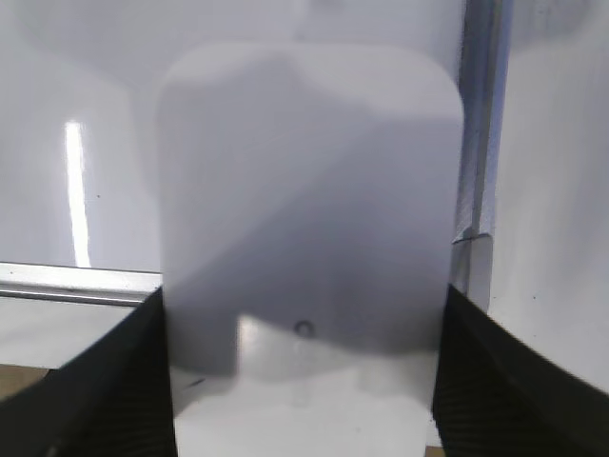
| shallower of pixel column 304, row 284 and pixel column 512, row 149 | pixel column 304, row 284 |
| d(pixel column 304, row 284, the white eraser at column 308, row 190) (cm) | 2.0 |
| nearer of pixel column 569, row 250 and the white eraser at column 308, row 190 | white eraser at column 308, row 190 |
